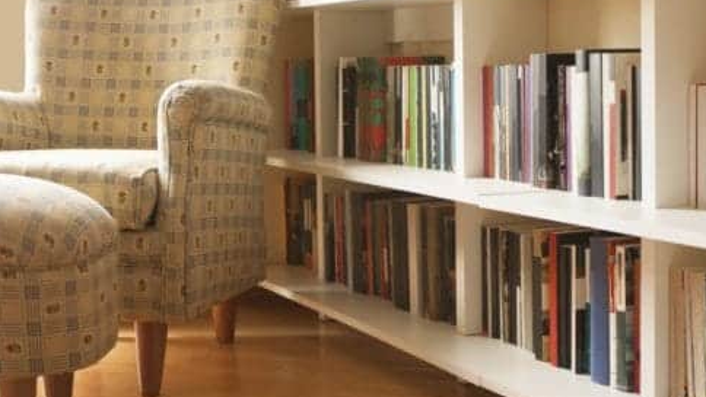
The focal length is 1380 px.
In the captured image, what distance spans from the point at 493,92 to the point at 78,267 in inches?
37.0

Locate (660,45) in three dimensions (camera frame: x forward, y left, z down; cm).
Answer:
(212, -48, -24)

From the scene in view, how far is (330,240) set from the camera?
351 centimetres

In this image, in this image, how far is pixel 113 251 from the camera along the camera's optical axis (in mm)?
2312

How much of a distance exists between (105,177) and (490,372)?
867 millimetres

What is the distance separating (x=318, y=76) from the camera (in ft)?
11.5

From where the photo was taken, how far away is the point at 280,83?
13.0 ft

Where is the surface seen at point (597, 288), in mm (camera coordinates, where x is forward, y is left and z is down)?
(2365, -421, 155)

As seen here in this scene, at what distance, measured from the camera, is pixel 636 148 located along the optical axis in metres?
2.30

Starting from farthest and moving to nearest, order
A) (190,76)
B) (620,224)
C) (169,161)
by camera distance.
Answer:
(190,76) → (169,161) → (620,224)

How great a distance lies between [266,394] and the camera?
277 cm

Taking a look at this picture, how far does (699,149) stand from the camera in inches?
84.2

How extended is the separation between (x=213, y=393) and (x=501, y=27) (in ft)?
3.08

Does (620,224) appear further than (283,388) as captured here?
No

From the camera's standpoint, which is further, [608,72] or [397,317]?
[397,317]

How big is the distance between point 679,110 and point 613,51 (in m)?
0.22

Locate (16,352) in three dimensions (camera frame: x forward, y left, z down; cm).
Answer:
(214, 52, 24)

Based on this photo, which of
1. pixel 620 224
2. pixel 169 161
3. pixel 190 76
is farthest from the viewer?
pixel 190 76

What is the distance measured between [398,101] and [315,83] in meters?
0.40

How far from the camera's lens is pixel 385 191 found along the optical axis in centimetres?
334

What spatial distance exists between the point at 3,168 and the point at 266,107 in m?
0.59

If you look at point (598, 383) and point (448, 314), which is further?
point (448, 314)

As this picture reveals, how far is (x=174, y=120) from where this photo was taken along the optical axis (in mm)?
2709
